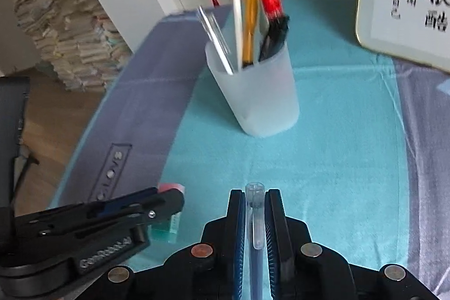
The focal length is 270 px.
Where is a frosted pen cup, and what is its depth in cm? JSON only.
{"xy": [261, 97], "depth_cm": 23.6}
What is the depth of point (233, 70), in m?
0.25
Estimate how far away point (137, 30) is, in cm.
78.3
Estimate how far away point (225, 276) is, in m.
0.07
